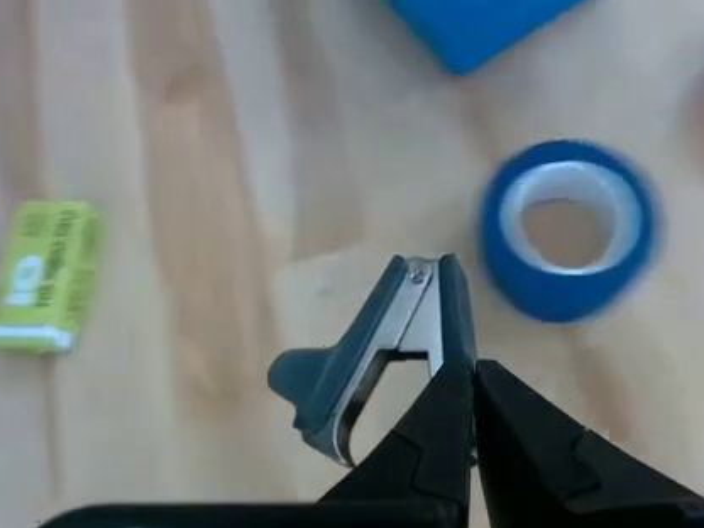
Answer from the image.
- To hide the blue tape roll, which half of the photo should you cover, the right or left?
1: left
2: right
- 2
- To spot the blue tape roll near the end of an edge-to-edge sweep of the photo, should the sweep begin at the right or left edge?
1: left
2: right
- 1
